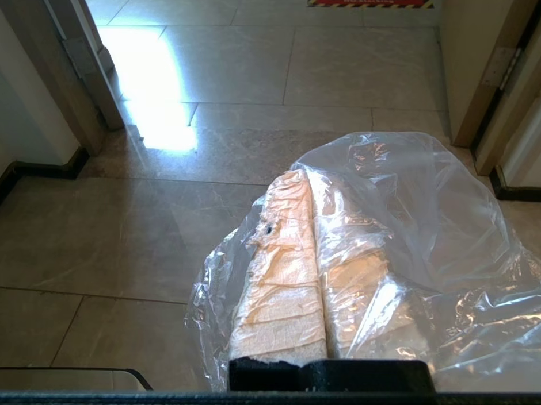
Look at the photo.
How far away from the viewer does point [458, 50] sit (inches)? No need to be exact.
Approximately 47 in.
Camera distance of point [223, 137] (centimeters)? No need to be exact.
Approximately 119 cm.
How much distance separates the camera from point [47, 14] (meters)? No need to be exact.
Approximately 0.92 m.
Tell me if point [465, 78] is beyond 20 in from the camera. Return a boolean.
True
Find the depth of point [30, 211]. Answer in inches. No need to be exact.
Approximately 40 in.
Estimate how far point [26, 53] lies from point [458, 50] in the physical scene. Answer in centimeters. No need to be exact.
Approximately 123 cm.
